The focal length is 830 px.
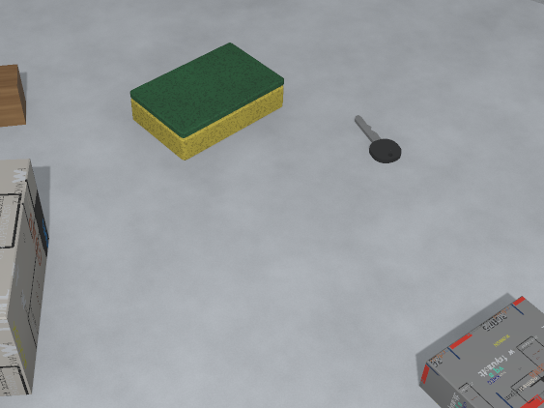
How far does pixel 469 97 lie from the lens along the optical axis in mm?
695

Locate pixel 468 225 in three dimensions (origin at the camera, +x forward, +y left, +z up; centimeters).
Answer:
(59.0, -13.9, -1.5)

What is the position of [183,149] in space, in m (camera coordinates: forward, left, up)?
(0.618, 0.066, 0.041)

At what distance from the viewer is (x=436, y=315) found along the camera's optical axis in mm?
532

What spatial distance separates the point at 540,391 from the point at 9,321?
293mm

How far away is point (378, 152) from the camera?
637 millimetres

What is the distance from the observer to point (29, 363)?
478 millimetres

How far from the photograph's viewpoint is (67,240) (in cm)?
56.7

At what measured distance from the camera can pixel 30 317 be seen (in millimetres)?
489

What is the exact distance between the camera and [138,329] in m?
0.517

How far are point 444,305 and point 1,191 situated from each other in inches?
11.30

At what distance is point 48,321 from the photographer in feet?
1.701
